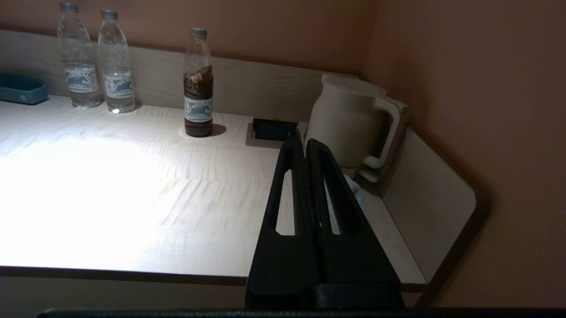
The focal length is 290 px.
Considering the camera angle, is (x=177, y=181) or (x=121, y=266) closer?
(x=121, y=266)

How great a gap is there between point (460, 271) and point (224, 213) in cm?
34.2

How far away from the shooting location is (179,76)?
29.62 inches

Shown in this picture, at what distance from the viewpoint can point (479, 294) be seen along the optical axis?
0.335 meters

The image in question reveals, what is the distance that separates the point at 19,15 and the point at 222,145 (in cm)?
58.4

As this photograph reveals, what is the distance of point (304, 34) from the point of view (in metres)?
0.720

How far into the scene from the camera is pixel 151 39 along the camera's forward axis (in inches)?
28.31

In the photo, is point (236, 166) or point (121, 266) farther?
point (236, 166)

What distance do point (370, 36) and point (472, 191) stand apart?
517mm

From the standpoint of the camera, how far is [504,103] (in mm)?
323

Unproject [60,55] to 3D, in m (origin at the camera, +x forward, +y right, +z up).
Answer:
(0.709, -0.555, 0.261)

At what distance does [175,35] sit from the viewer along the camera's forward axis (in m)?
0.716

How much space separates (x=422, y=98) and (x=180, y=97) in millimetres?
603

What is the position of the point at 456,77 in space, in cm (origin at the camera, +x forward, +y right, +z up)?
(40.0, 24.4, 11.7)

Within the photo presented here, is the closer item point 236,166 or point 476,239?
point 476,239

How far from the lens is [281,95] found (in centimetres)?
78.2

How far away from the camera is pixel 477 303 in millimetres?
337

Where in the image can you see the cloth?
(359, 191)
